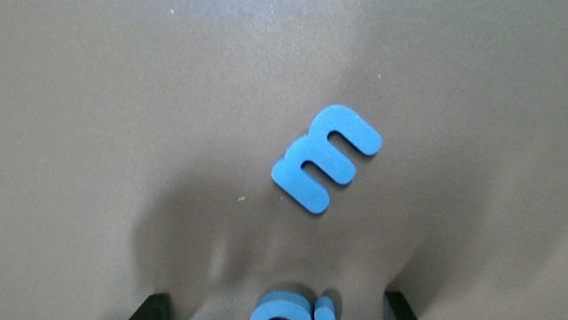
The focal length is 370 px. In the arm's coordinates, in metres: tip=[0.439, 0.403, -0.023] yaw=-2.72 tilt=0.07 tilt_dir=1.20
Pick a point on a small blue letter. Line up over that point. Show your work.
Small blue letter: pixel (312, 149)
Going straight down, the gripper lands at: (277, 297)
Error right in the image ≈ 0.017 m
Error up in the image ≈ 0.070 m
Image right, in the arm's axes = (cos(yaw), sin(yaw)) = (cos(-2.72), sin(-2.72)) = (-0.912, -0.409)
Image up, in the arm's axes = (-sin(yaw), cos(yaw)) = (0.409, -0.912)
Move = error right * image right + error up * image up = 0.017 * (-0.912, -0.409) + 0.070 * (0.409, -0.912) = (0.013, -0.071) m
New position = tip + move = (0.439, 0.403) + (0.013, -0.071) = (0.452, 0.332) m
Length of the move = sqrt(0.013^2 + (-0.071)^2) = 0.072 m
Lined up before moving (within 0.02 m)? 0.072 >= 0.02, so no
